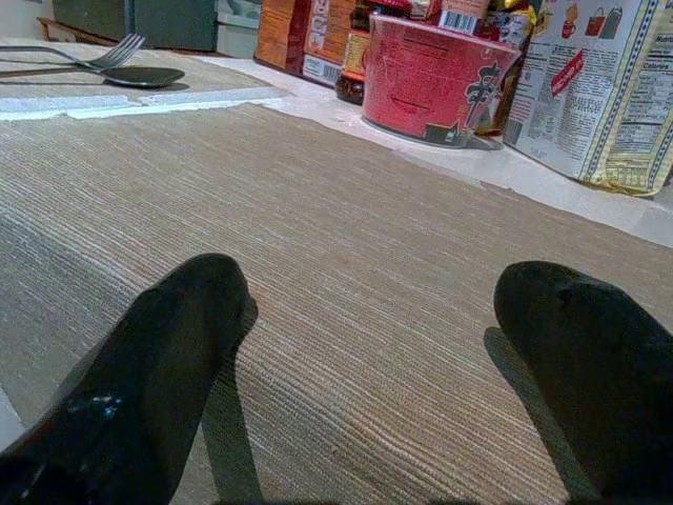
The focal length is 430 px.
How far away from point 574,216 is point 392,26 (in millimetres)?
193

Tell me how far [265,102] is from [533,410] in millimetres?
314

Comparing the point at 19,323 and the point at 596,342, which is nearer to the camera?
the point at 596,342

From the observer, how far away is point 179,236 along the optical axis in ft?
0.432

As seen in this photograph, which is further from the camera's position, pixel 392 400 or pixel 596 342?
pixel 392 400

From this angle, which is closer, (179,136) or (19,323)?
(19,323)

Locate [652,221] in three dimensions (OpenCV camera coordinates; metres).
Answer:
(0.207, -0.017, 0.280)

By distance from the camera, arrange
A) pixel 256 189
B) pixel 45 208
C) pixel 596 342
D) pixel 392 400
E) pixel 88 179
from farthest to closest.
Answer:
pixel 256 189, pixel 88 179, pixel 45 208, pixel 392 400, pixel 596 342

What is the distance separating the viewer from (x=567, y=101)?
348mm

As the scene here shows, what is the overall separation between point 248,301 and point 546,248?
0.460 ft

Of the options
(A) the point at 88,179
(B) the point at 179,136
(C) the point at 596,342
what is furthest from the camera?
(B) the point at 179,136

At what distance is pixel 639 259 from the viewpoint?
0.663 feet

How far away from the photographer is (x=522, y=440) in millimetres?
88

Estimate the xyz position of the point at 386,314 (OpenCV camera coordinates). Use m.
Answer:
(0.014, 0.018, 0.118)

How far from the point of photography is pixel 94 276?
0.112 metres

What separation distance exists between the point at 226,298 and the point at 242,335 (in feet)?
0.046

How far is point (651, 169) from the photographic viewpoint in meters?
0.336

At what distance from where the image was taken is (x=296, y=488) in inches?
3.71

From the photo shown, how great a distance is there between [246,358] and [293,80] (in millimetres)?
469

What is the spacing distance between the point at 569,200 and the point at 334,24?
339mm

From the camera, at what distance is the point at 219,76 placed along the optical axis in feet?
1.286

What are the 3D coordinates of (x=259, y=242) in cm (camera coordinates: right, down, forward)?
(-2.5, -0.2, 13.9)

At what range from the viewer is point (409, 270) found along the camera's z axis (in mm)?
143
